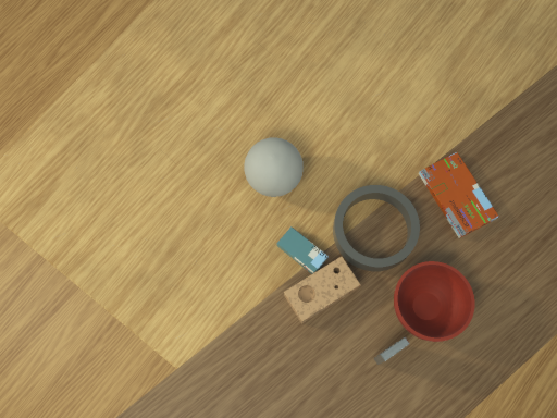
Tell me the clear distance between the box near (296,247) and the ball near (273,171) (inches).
1.4
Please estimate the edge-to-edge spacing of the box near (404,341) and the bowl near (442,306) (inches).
0.4
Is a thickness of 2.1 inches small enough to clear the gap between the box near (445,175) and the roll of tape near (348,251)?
no
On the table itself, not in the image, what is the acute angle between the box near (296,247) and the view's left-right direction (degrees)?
40
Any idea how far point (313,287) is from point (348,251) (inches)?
2.2
